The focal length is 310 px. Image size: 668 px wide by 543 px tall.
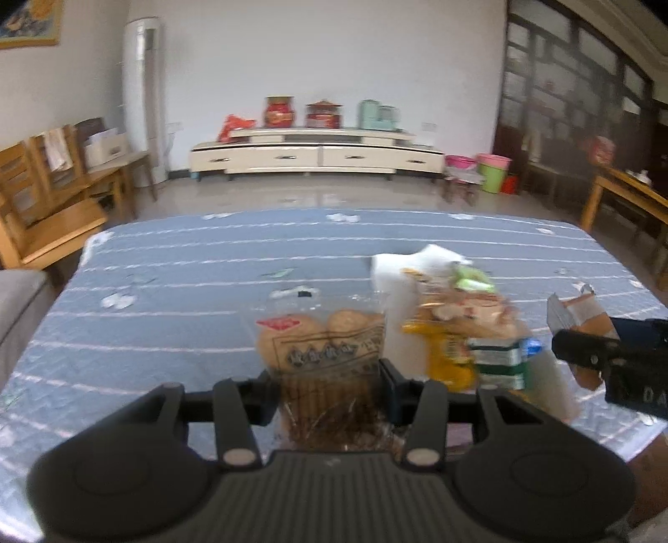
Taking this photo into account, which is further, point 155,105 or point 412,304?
point 155,105

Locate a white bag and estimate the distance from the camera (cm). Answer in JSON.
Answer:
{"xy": [417, 267], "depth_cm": 45.8}

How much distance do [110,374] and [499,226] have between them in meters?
0.828

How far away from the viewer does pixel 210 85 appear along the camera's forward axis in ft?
7.119

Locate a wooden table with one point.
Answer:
(632,194)

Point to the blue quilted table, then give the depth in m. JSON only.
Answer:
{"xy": [168, 292], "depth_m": 0.417}

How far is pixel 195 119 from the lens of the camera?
2328 mm

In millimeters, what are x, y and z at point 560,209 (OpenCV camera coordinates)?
(2436, -896, 2592)

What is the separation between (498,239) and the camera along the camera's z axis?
622mm

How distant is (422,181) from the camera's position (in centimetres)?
279.8

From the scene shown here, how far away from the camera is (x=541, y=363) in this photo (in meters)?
0.285

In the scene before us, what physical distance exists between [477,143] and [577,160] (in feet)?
4.702

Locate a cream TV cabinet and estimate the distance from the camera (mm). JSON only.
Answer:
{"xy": [318, 155], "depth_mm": 2472}

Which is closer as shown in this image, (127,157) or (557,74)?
(127,157)

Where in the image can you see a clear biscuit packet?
[323,338]

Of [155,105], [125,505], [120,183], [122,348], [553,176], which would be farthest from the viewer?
[553,176]

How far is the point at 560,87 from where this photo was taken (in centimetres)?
231.7

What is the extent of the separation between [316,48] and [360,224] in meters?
2.477

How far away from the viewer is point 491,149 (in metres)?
2.750

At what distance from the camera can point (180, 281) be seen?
441 mm

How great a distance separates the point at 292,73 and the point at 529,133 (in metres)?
2.460

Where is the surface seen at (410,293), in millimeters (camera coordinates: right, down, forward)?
(112, 0, 437)
